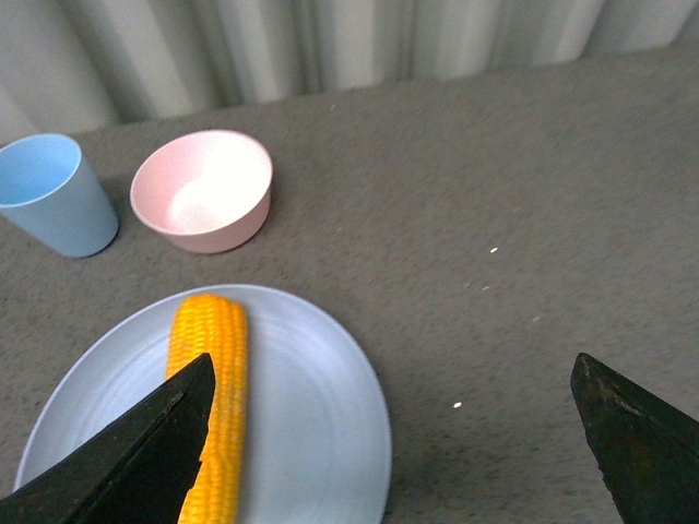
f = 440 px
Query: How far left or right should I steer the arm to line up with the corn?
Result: From here, 10.0 cm to the left.
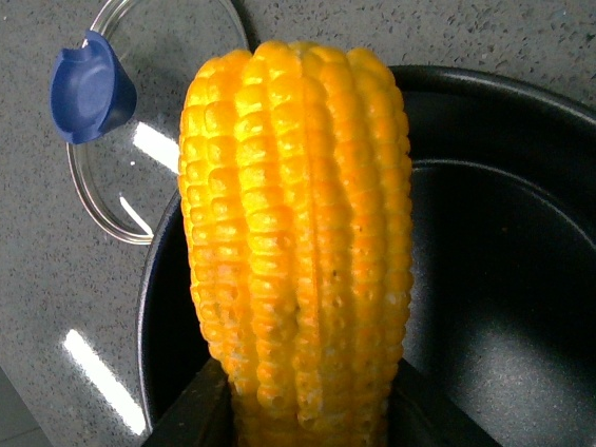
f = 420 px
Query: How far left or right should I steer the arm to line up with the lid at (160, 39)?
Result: From here, 7.0 cm to the left.
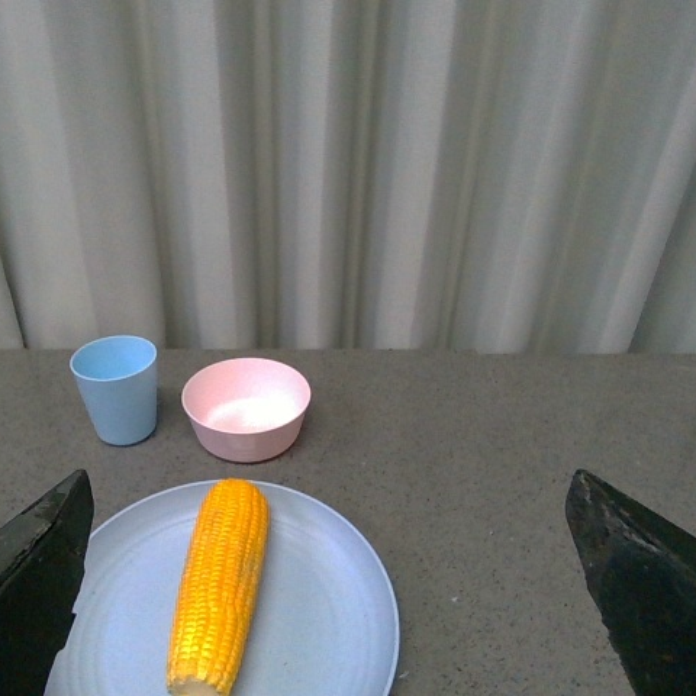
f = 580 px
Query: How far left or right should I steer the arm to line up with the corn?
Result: From here, 4.1 cm to the left.
